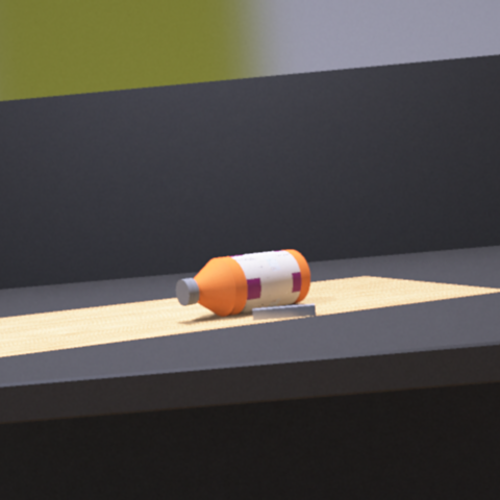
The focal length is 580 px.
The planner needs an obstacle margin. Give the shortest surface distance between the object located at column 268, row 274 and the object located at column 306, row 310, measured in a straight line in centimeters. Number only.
2.4
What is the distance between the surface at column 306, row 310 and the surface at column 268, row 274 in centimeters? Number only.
7.5
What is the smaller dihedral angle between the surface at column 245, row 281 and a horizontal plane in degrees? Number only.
81
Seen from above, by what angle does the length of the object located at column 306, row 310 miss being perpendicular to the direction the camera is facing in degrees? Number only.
0
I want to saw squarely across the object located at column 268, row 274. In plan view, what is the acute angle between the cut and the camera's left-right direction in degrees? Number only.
54
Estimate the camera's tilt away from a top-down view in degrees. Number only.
88
